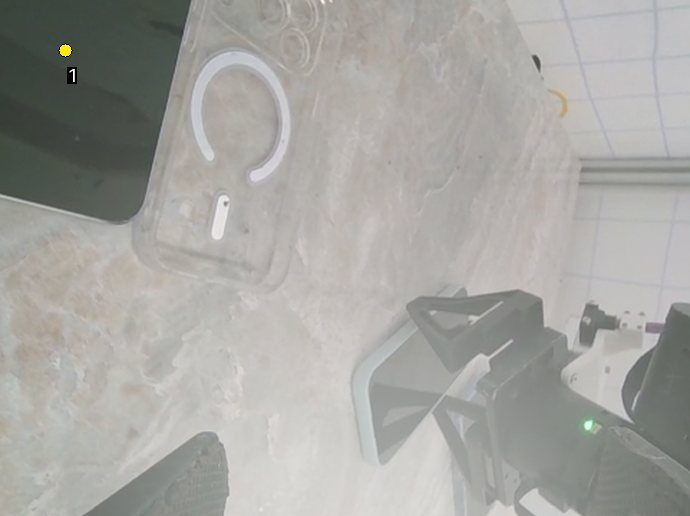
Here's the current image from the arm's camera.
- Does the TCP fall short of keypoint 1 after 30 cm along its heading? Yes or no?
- No.
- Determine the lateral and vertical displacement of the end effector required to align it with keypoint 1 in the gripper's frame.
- Left: 10.7 cm and up: 5.4 cm.
